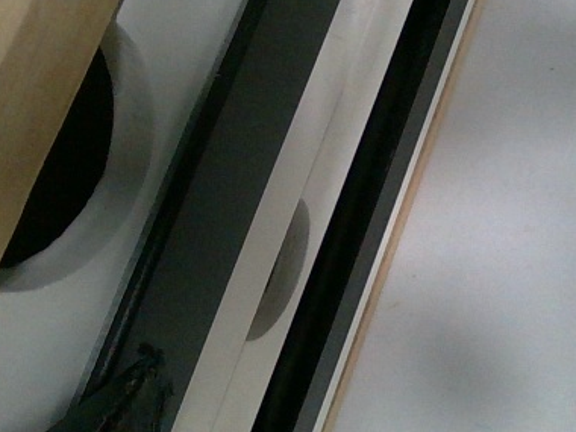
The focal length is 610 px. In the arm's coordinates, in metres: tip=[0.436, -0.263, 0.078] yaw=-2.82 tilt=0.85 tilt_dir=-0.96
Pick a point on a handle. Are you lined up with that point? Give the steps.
Handle: pixel (350, 243)
Where the gripper would land if lowered vertically: (476, 390)
Offset right in the image ≈ -0.013 m
Offset up in the image ≈ 0.025 m
Image right, in the arm's axes = (cos(yaw), sin(yaw)) = (cos(-2.82), sin(-2.82)) = (-0.949, -0.316)
Image up, in the arm's axes = (-sin(yaw), cos(yaw)) = (0.316, -0.949)
Move = offset right × image right + offset up × image up = -0.013 × (-0.949, -0.316) + 0.025 × (0.316, -0.949) = (0.020, -0.020) m
New position = tip + move = (0.436, -0.263) + (0.020, -0.020) = (0.456, -0.283) m
Distance to move = √(0.020² + (-0.020)²) = 0.028 m
Lined up (within 0.02 m)? 0.028 ≥ 0.02, so no
